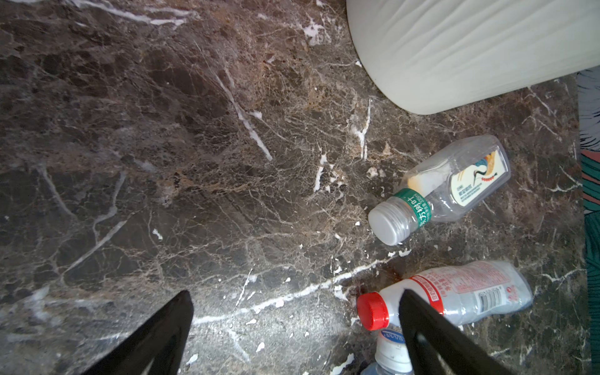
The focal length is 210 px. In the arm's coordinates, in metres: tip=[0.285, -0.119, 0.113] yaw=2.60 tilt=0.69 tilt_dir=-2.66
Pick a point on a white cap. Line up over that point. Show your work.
White cap: at (392, 358)
Where the gripper would land: (246, 254)
Error right in the picture ≈ 0.125 m
Error up in the picture ≈ -0.089 m
Picture right, in the arm's axes = (cos(yaw), sin(yaw)) = (cos(2.60), sin(2.60)) = (-0.857, 0.516)
Picture up, in the arm's axes = (-sin(yaw), cos(yaw)) = (-0.516, -0.857)
Move = error right · picture right + error up · picture up = 0.125 · (-0.857, 0.516) + (-0.089) · (-0.516, -0.857) = (-0.061, 0.141) m
New position = tip + move = (0.285, -0.119) + (-0.061, 0.141) = (0.224, 0.022) m
Length of the move = √((-0.061)² + 0.141²) = 0.154 m
Lined up before the move (within 0.02 m)? 0.154 ≥ 0.02, so no
